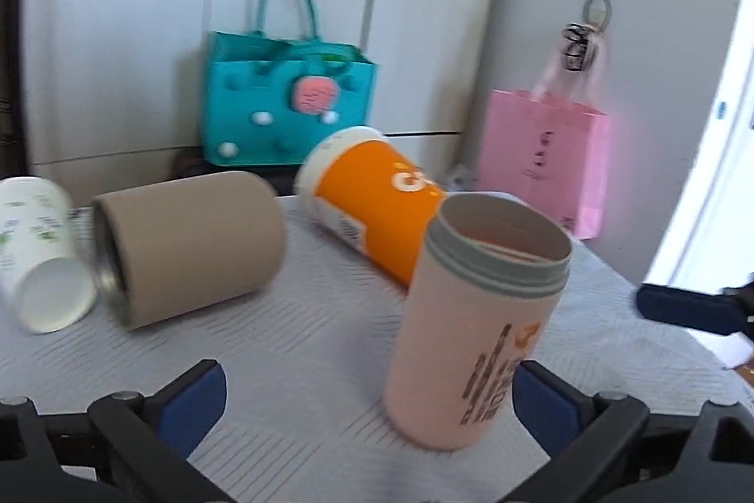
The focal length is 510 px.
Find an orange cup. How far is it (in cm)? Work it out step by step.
Position in the image: (355, 184)
Edge pixels: (343, 240), (404, 158)
Apparent size = sqrt((404 - 343)^2 + (240 - 158)^2) = 102 px
Physical size ≈ 7.2 cm
Depth = focal length * physical size / apparent size = 510 * 7.2 / 102 = 36.0 cm
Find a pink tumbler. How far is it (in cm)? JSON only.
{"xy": [492, 268], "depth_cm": 17.7}
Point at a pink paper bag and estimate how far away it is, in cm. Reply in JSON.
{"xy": [546, 144], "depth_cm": 98.4}
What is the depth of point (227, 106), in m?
0.784
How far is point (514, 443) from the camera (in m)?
0.244
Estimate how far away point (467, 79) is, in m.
1.240
